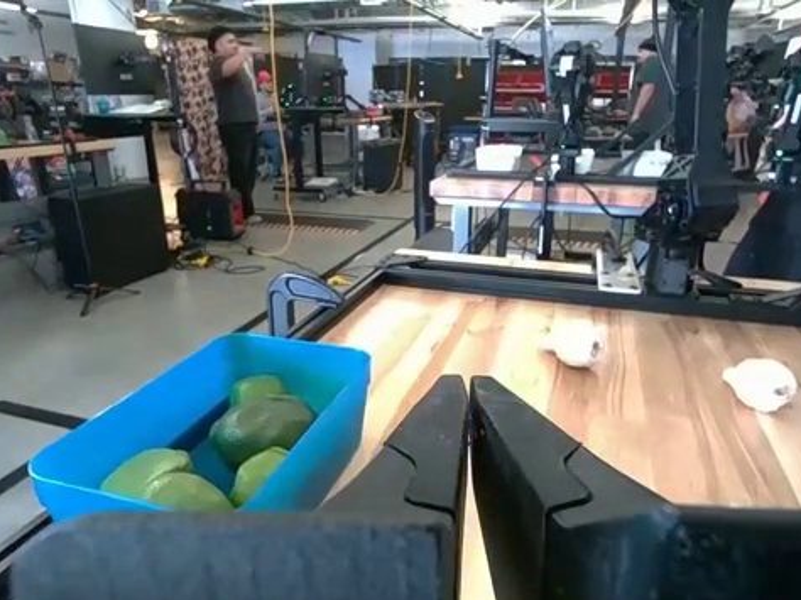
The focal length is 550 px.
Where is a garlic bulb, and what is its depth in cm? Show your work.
Location: (761, 379)
Opposite edges: (741, 399), (783, 365)
Span in the image = sqrt((783 - 741)^2 + (399 - 365)^2) = 54 px
Real span: about 4.2 cm
Depth = focal length * real span / span in the image = 550 * 4.2 / 54 = 42.8 cm
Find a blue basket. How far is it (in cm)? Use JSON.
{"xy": [164, 416], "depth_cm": 36.3}
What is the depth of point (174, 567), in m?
0.035
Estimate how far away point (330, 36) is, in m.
4.964
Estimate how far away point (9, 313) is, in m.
2.971
